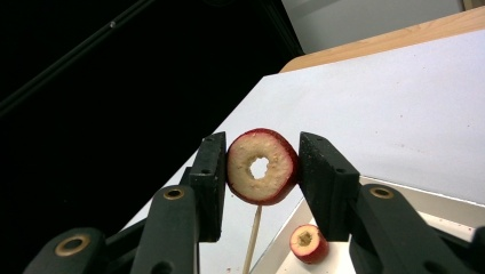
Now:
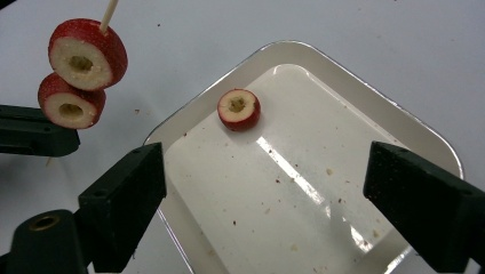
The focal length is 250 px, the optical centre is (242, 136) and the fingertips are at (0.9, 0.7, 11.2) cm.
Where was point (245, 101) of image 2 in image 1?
[311, 234]
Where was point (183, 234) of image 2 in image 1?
out of view
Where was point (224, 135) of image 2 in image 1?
[304, 271]
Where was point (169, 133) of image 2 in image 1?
out of view
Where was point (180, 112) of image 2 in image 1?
[262, 259]
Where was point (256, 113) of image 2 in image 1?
[323, 243]
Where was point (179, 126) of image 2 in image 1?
[264, 273]
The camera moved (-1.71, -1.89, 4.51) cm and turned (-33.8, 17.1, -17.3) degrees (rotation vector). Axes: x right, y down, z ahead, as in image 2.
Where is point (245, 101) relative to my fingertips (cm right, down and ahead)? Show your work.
Same point in image 1: (311, 234)
Lens distortion: small
Corrected for the turn = (311, 234) rotated by (33.8, -17.1, 17.3) degrees = (224, 85)
Disparity in x = 224 − 245 = -21 px
Pixels from centre = 224 − 242 = -18 px
Depth = (focal length × move right − pixels from centre × move ahead) ÷ disparity = (250 × (-1.71) − (-18) × 4.51) ÷ (-21) = (-427.5 − (-81.18)) ÷ (-21) = -346.32 ÷ (-21) = 16.5 cm
Right of the camera = (x − centre x) × depth ÷ focal length = (245 − 242) × 16.5 ÷ 250 = 0.2 cm
Down from the camera = (y − centre y) × depth ÷ focal length = (101 − 136) × 16.5 ÷ 250 = -2.3 cm
Offset = (right, down, depth) − fingertips = (0.2, -2.3, 16.5) − (0.9, 0.7, 11.2) = (-0.7, -3.0, 5.3) cm
If I closed now, would that point be between the fingertips? no
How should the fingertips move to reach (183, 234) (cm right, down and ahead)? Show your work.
Same point in image 1: out of view, so can't triangulate
Estimated depth ≈ 15.0 cm
Right of the camera = (x − centre x) × depth ÷ focal length = (183 − 242) × 15.0 ÷ 250 = -3.5 cm
Down from the camera = (y − centre y) × depth ÷ focal length = (234 − 136) × 15.0 ÷ 250 = 5.9 cm
Offset = (right, down, depth) − fingertips = (-3.5, 5.9, 15.0) − (0.9, 0.7, 11.2) = (-4.4, 5.2, 3.8) cm
If I closed now, would that point be between the fingertips? no
